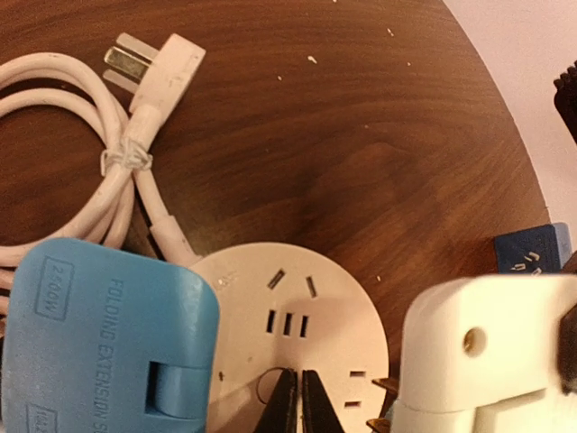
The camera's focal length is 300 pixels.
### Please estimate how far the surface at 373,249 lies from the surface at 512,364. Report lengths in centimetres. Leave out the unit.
11.5

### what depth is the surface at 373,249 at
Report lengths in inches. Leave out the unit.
6.2

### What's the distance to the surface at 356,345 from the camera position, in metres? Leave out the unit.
0.107

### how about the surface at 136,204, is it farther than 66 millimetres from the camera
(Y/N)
Y

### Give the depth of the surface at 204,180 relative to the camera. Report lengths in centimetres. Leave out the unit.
12.4

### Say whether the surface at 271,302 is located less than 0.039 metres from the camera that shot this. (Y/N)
N

